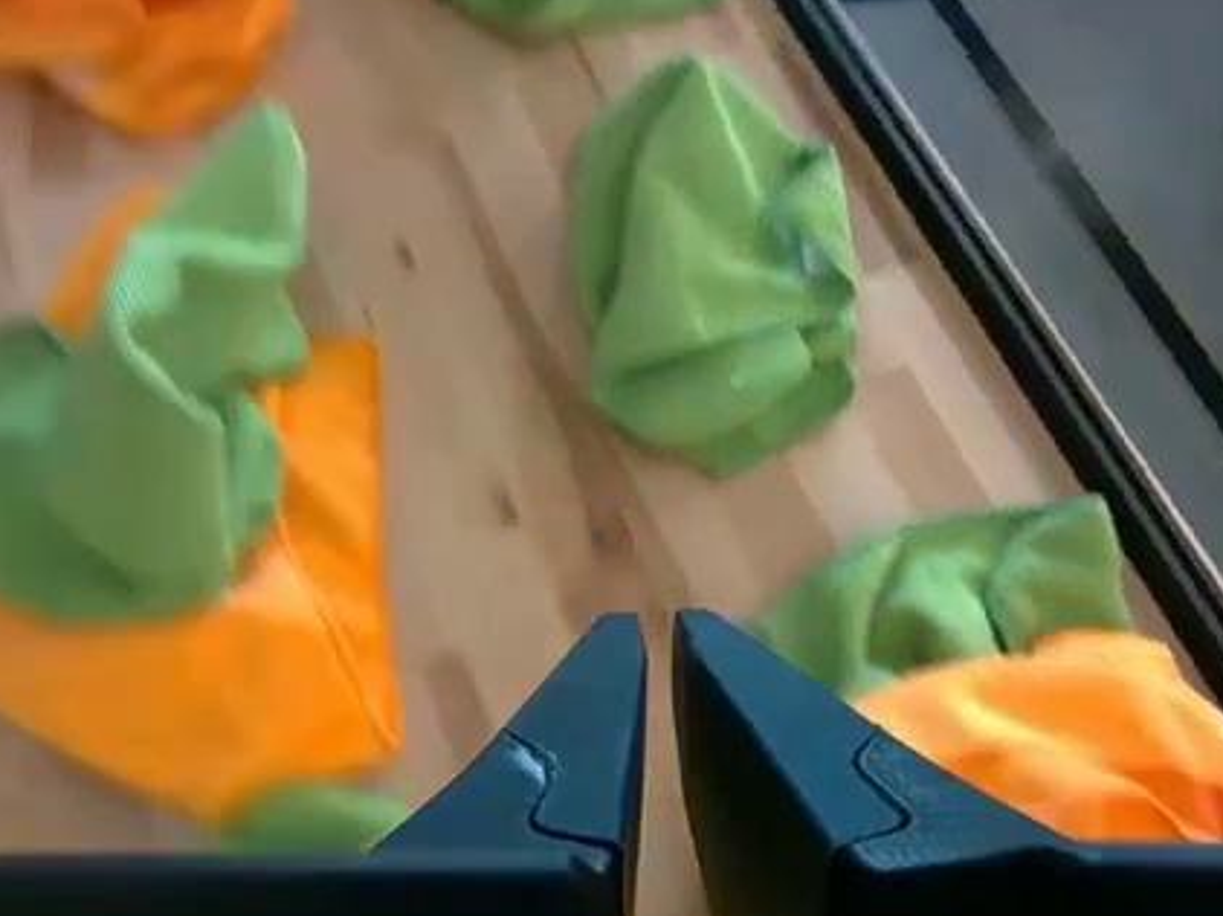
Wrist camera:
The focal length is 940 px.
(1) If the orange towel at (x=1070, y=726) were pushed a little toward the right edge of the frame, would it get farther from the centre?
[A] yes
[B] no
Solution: A
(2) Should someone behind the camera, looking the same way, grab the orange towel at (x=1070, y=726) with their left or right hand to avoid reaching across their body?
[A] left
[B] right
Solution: B
